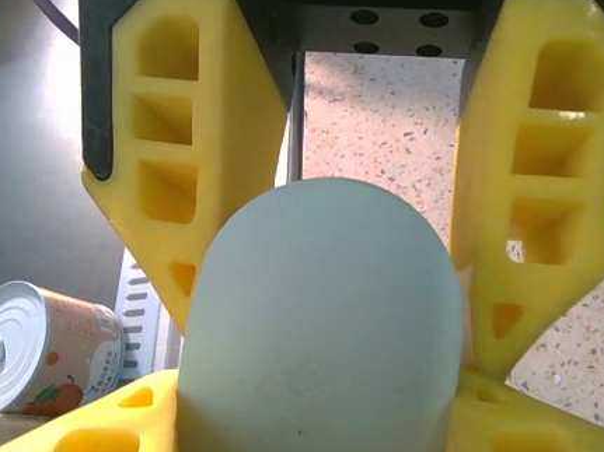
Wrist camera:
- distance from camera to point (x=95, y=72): 4 inches
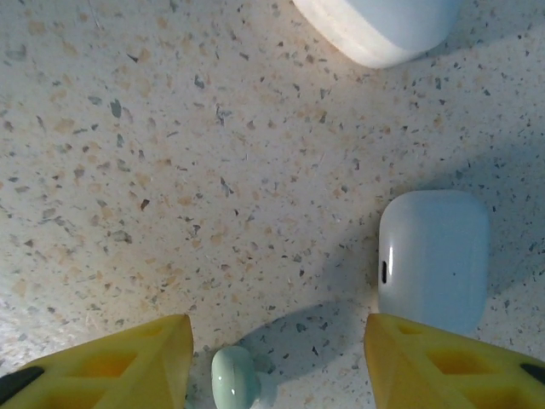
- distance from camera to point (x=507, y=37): 6 inches
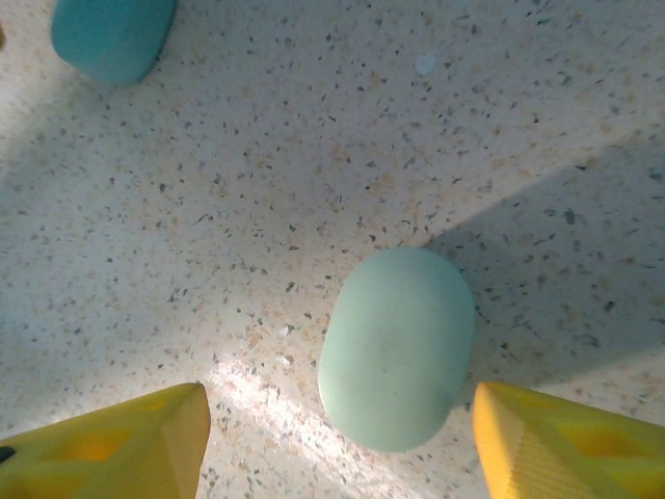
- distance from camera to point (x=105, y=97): 7 inches
